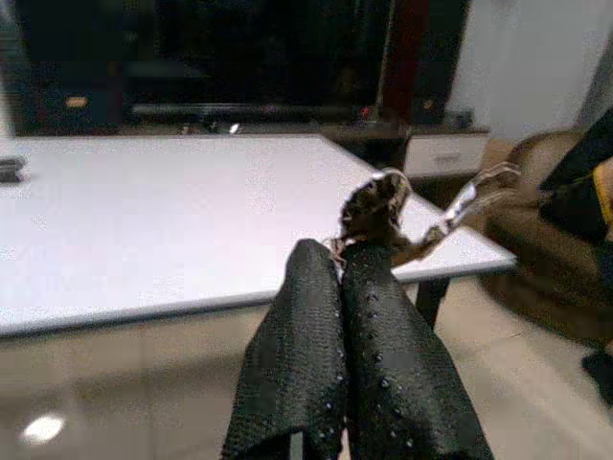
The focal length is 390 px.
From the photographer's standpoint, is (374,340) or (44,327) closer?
(374,340)

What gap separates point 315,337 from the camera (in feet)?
0.202

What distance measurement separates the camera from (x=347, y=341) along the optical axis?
6.9cm

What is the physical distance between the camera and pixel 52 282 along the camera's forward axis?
341mm

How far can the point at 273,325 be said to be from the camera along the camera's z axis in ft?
0.217

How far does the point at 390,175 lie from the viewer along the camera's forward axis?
0.092m

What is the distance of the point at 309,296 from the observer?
0.071 meters

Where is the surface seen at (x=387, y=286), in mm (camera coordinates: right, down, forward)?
(16, 12, 76)

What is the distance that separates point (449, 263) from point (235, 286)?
0.804ft

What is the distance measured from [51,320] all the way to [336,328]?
1.011 ft

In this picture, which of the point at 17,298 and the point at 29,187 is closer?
the point at 17,298

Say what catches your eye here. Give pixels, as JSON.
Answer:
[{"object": "brown seat", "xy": [547, 240]}, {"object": "crumpled clear plastic wrapper", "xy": [385, 204]}]

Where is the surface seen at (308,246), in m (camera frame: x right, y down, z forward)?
(0.001, 0.005, 0.092)

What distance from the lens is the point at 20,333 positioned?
284mm

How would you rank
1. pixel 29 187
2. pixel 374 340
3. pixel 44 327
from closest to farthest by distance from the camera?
pixel 374 340 → pixel 44 327 → pixel 29 187

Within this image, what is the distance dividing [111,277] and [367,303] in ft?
1.113

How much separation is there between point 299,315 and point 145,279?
32.3cm

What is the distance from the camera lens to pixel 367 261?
0.087 meters
